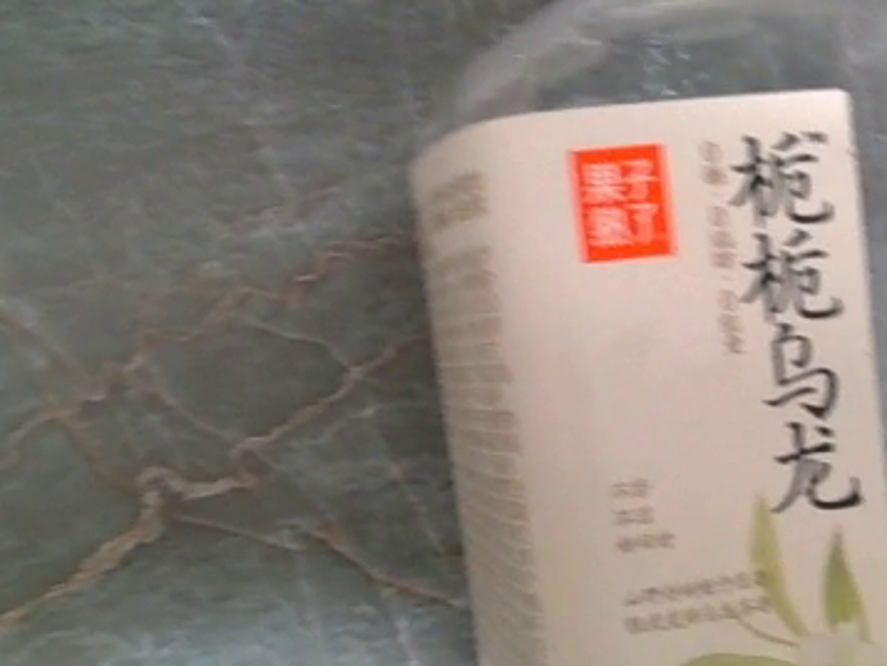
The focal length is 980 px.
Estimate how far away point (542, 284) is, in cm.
9.4
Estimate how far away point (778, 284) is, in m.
0.096
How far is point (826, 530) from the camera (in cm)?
9.8
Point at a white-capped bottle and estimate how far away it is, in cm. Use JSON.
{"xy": [736, 244], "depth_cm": 9.6}
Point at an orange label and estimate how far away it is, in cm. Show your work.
Location: (622, 182)
Endpoints: (617, 147), (628, 258)
Span in the image = √((628 - 617)² + (258 - 147)²) = 112 px
Real span ≈ 1.1 cm
Depth = focal length × real span / span in the image = 980 × 1.1 / 112 = 9.6 cm
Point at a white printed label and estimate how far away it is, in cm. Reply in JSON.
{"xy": [649, 289], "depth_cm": 9.4}
